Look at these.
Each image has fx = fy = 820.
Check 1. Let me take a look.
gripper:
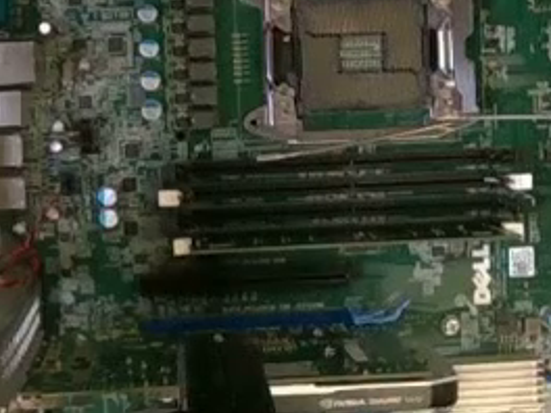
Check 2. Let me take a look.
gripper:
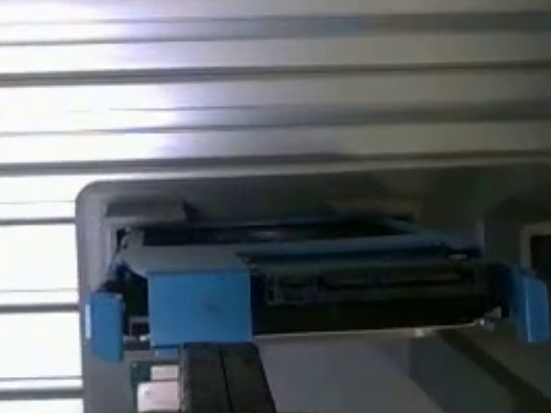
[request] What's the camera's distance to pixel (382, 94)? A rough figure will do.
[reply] 37 cm
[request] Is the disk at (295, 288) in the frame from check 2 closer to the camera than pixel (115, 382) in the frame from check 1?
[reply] yes
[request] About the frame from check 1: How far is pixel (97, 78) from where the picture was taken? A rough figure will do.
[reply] 35 cm
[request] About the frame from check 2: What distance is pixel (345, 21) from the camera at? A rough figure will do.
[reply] 36 cm
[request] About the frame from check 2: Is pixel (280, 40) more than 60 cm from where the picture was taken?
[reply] no
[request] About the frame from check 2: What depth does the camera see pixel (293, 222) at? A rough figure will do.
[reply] 36 cm
